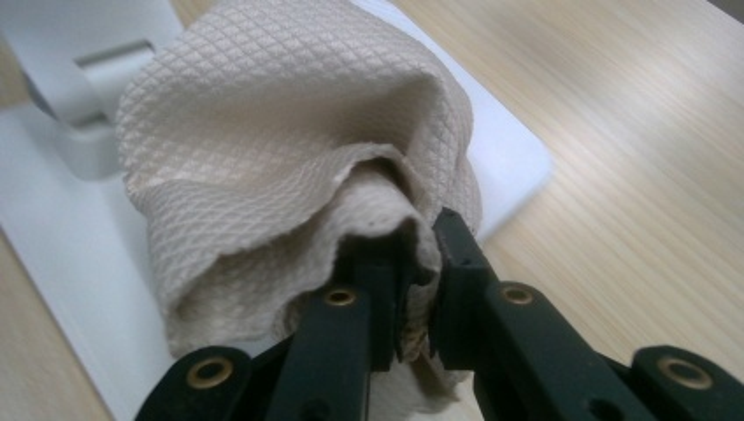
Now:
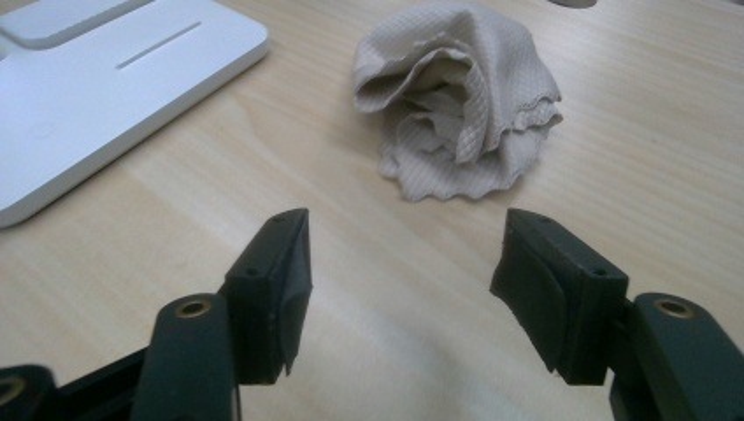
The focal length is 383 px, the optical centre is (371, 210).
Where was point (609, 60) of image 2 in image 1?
out of view
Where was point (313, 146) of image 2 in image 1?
hidden
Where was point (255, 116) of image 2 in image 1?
hidden
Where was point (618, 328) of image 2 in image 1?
on the gripper
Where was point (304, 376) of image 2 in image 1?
out of view
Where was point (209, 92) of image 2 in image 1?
hidden
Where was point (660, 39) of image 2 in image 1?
out of view
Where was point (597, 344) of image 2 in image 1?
on the gripper
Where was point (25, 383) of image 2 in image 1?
on the gripper
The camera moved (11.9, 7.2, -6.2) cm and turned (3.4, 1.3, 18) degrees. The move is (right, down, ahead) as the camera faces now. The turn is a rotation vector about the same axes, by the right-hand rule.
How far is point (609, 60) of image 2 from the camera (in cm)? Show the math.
Same point in image 1: out of view, so can't triangulate
Depth by eye: about 25.3 cm
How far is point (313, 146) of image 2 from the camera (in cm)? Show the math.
Same point in image 1: hidden, so can't triangulate
Depth by eye: about 19.0 cm
